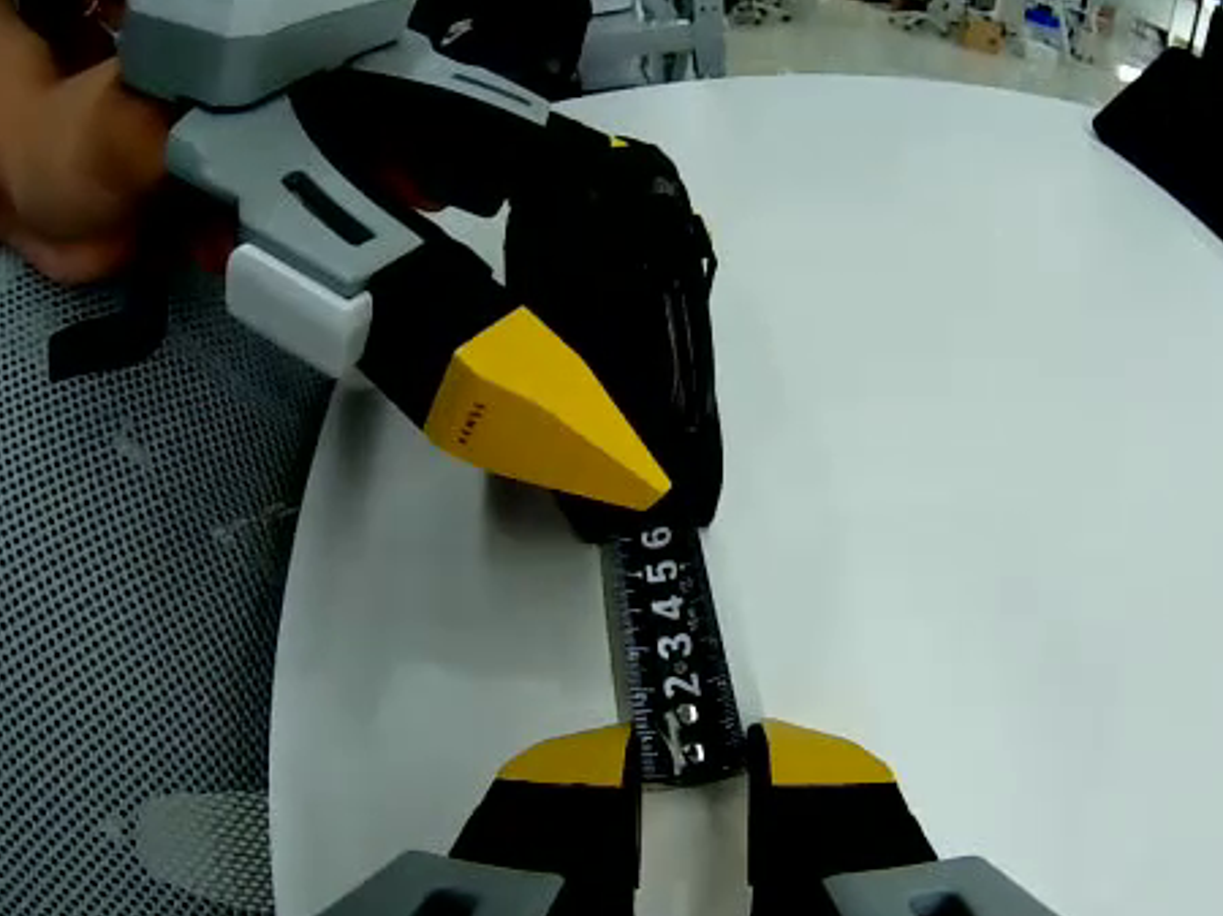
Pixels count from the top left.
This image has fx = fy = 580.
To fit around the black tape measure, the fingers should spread 22 millimeters.
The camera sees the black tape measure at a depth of 109 millimeters.
